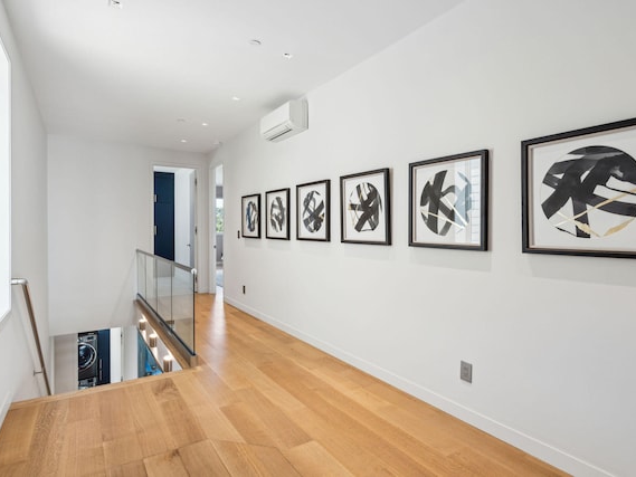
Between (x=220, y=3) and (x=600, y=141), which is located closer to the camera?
(x=600, y=141)

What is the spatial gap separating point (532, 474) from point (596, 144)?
1687 millimetres

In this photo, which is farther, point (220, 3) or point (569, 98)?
point (220, 3)

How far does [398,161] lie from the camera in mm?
3063

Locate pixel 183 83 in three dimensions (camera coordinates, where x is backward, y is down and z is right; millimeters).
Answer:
(-4025, -1584, -1365)

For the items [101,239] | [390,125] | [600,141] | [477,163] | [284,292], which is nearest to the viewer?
[600,141]

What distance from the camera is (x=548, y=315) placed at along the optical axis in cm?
209

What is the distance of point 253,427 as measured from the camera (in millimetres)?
2494

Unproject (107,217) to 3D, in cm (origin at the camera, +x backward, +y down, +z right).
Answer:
(-694, -37, -367)

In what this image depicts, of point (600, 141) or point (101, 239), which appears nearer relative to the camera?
point (600, 141)

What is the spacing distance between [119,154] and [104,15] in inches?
184

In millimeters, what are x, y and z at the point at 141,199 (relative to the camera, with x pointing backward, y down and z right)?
(-7186, -711, -3201)

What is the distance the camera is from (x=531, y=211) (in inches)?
84.3

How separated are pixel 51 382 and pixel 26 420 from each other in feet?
17.9

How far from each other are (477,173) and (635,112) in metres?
0.83

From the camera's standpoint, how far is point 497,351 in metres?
2.35

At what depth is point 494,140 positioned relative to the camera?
2.36m

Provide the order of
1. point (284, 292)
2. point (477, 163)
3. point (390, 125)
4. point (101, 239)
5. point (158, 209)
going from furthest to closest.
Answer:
1. point (158, 209)
2. point (101, 239)
3. point (284, 292)
4. point (390, 125)
5. point (477, 163)

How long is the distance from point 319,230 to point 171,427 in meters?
2.24

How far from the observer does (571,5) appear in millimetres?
1962

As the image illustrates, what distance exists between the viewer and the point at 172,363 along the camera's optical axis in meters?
4.20

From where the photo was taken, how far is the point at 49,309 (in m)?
6.51

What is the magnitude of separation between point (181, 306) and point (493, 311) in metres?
3.10
